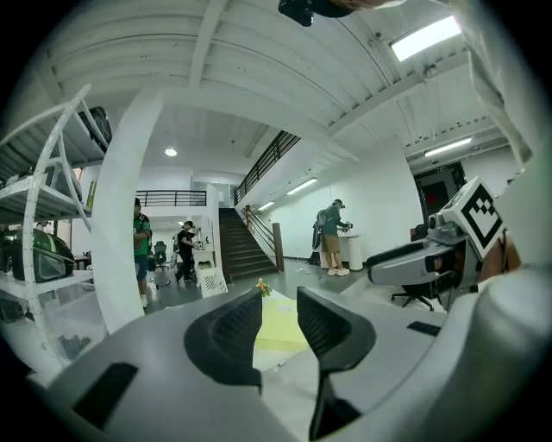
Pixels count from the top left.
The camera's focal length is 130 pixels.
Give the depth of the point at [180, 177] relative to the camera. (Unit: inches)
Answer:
218.5 in.
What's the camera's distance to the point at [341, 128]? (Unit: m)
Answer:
It's about 1.699 m away.
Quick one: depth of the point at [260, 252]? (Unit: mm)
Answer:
It's roughly 3754 mm from the lens.
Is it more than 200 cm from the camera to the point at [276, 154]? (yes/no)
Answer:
yes
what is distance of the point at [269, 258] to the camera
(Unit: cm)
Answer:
Around 359.6 cm.
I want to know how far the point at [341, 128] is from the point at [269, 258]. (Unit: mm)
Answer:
Straight line: 3392 mm.
